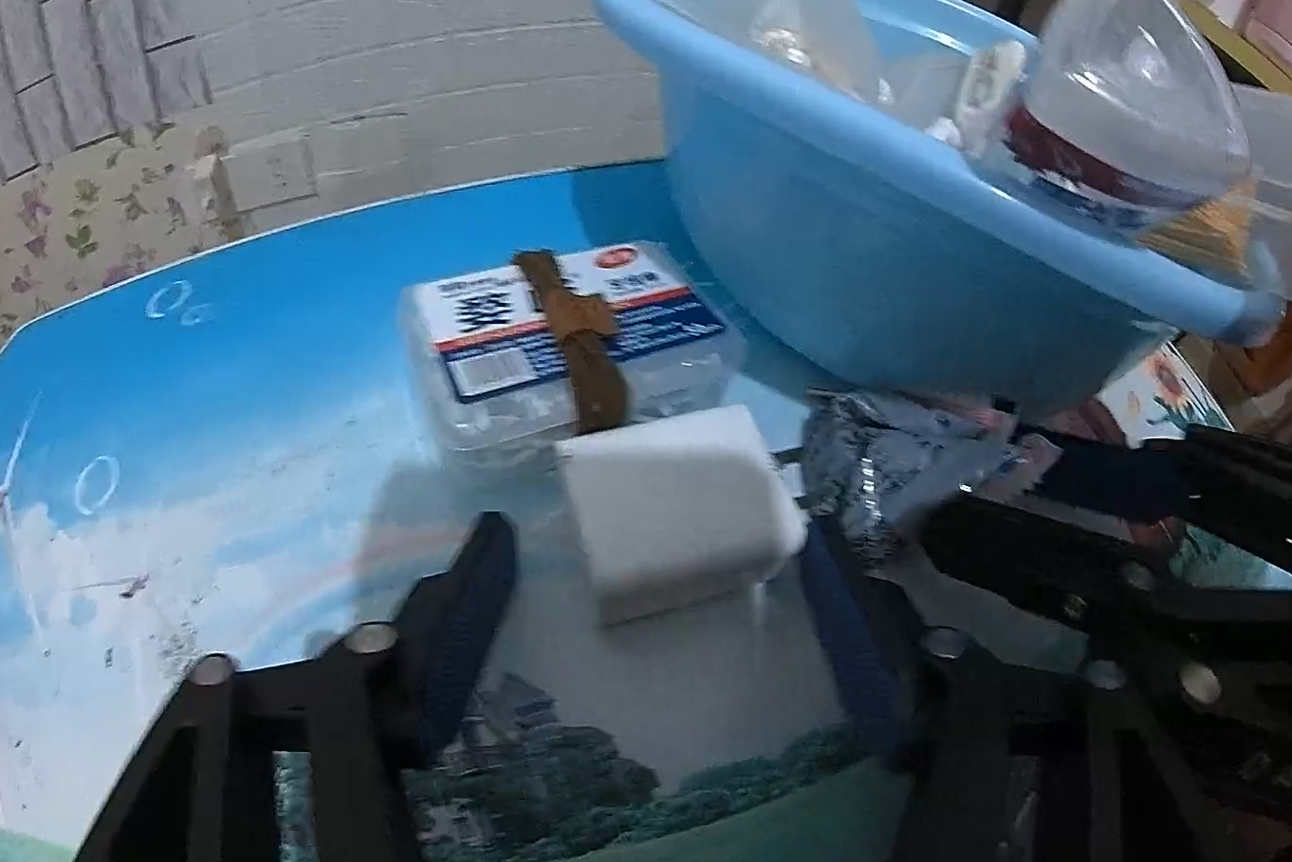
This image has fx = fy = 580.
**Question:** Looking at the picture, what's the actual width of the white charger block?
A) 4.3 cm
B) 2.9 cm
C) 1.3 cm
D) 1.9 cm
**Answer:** A

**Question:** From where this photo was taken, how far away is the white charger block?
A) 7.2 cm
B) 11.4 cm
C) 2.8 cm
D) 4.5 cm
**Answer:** B

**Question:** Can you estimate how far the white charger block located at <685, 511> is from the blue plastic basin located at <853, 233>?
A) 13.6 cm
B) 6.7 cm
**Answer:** B

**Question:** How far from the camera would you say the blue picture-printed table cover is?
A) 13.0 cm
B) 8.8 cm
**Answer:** A

